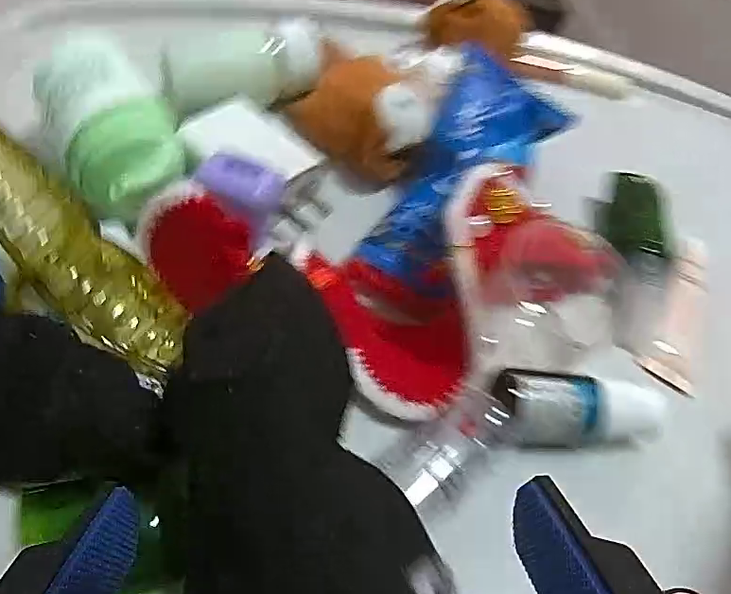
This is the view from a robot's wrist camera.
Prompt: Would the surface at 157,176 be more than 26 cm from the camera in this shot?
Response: No.

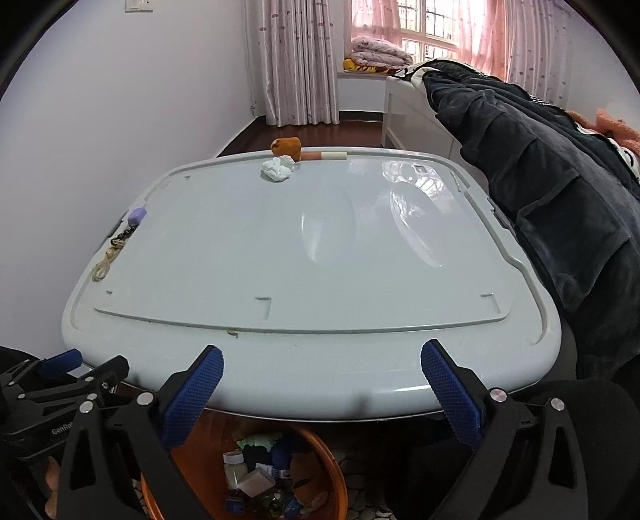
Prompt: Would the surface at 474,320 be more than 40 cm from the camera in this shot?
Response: No.

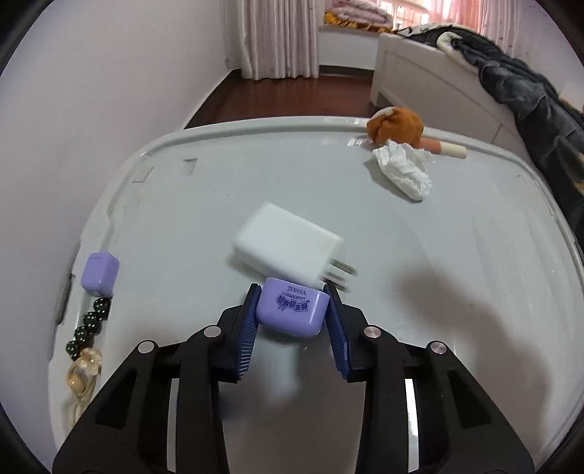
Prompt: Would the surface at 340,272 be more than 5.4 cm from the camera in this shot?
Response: Yes.

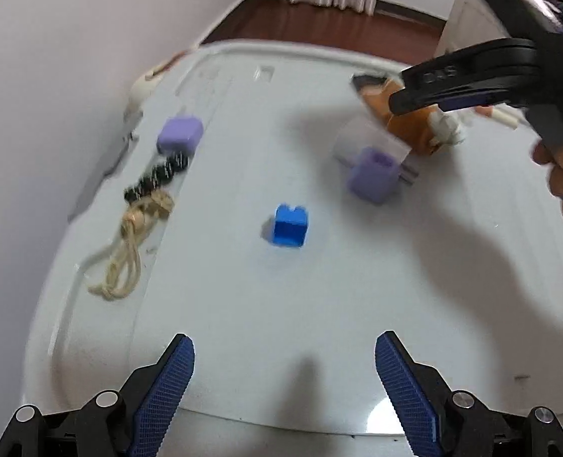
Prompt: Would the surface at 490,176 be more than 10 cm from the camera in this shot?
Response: Yes.

